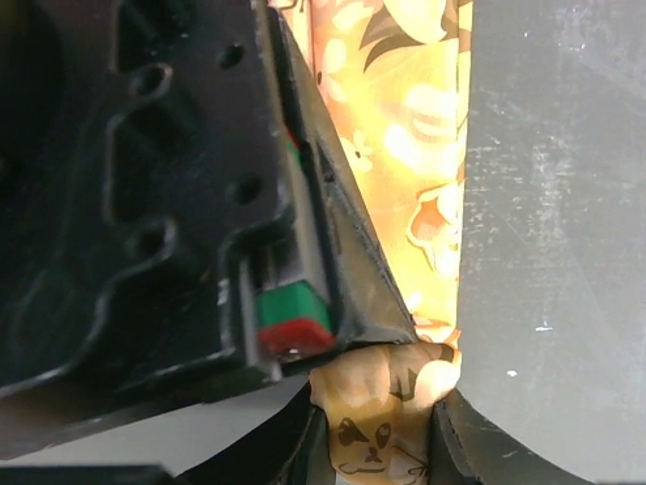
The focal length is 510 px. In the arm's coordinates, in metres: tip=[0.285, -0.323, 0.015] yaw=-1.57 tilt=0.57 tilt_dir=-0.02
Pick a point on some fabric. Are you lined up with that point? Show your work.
Fabric: pixel (387, 59)
Going straight down, the gripper lands at: (381, 380)
Error right in the picture ≈ 0.002 m
Error up in the picture ≈ 0.083 m
Picture right, in the arm's axes = (cos(yaw), sin(yaw)) = (cos(-1.57), sin(-1.57)) = (0.001, -1.000)
Picture up, in the arm's axes = (-sin(yaw), cos(yaw)) = (1.000, 0.001)
Move = error right · picture right + error up · picture up = 0.002 · (0.001, -1.000) + 0.083 · (1.000, 0.001) = (0.083, -0.002) m
Target = tip + move = (0.285, -0.323) + (0.083, -0.002) = (0.368, -0.325) m
Distance to move = √(0.083² + (-0.002)²) = 0.083 m
Lined up (within 0.02 m)? 0.083 ≥ 0.02, so no
